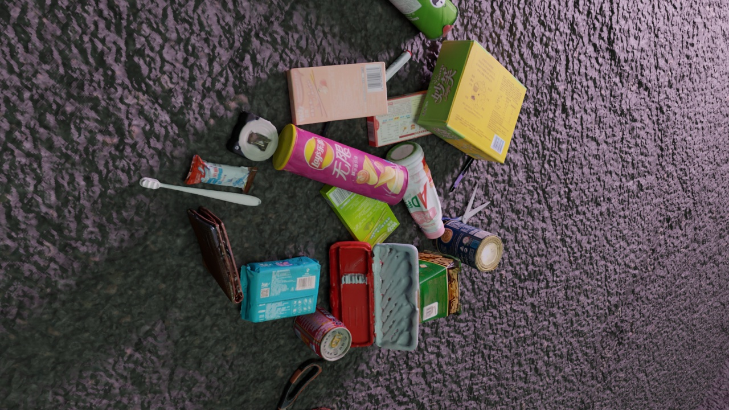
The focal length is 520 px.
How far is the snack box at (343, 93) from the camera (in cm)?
81.7
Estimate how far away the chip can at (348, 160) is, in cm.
82.2
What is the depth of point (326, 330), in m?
0.855
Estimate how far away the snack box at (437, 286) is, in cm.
96.7
